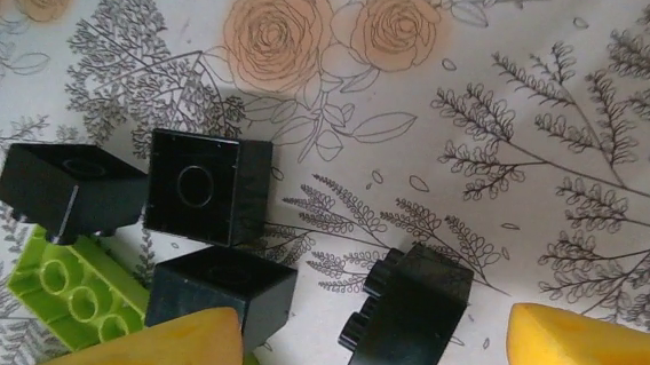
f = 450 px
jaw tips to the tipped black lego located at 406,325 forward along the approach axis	1 centimeter
